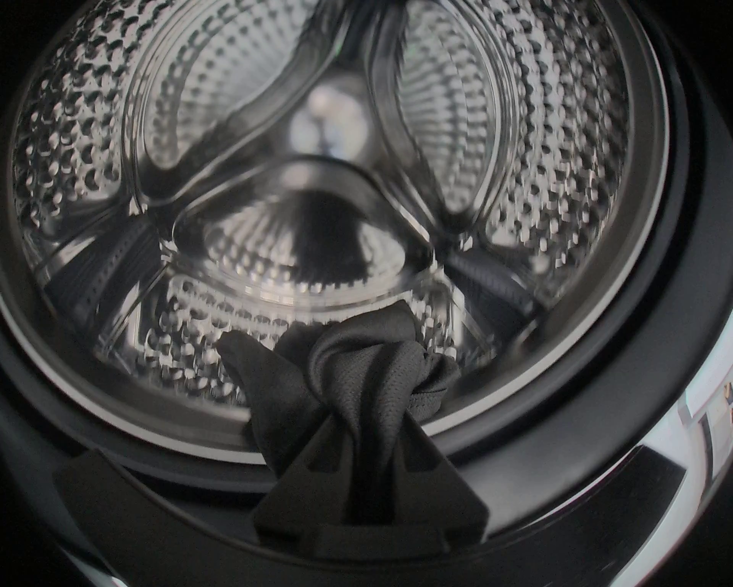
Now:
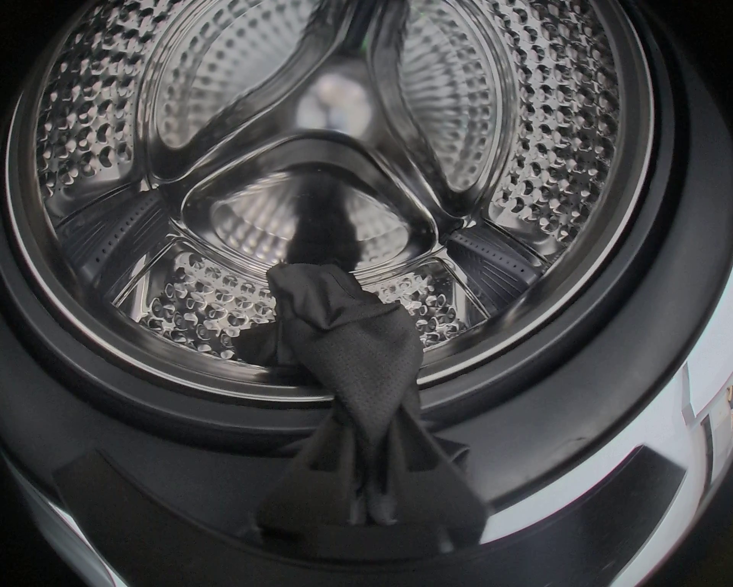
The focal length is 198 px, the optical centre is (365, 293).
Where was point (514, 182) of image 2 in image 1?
[512, 201]
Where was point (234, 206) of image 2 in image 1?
[228, 228]
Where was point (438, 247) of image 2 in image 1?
[434, 267]
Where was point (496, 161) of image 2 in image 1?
[493, 179]
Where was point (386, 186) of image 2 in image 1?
[382, 206]
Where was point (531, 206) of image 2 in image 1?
[530, 229]
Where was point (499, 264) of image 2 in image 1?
[497, 291]
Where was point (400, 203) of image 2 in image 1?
[396, 223]
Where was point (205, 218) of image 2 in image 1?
[198, 241]
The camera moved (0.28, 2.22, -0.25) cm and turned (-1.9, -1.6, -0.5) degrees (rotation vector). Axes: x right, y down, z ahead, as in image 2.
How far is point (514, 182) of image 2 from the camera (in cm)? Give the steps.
Match in image 1: (512, 201)
Lens distortion: too large to triangulate
Depth: about 21.5 cm
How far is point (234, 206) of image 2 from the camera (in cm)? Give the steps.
Match in image 1: (228, 228)
Lens distortion: too large to triangulate
Depth: about 22.4 cm
